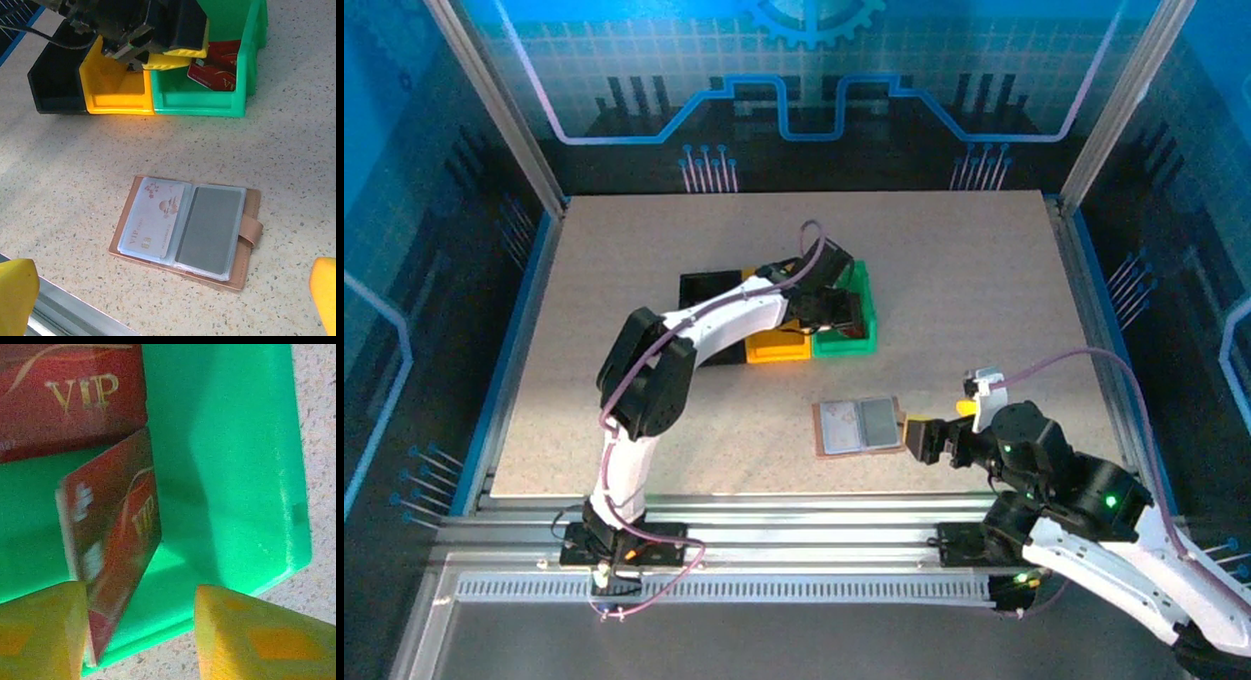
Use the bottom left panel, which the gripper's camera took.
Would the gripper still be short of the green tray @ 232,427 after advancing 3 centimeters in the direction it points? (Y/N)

Y

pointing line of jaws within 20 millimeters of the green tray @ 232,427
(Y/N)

N

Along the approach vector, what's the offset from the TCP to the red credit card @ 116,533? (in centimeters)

3.2 centimeters

